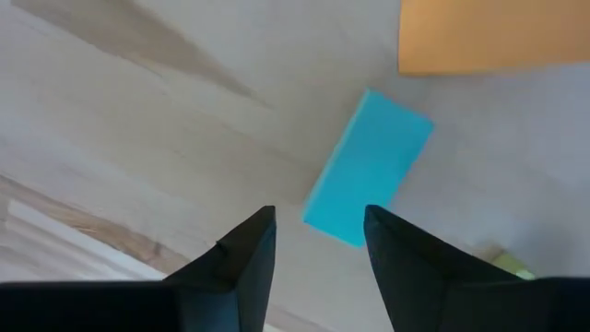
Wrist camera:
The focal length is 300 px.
the teal block near x=383, y=138 est. width	1.2 in
the teal block near x=383, y=138 major axis length	2.3 in
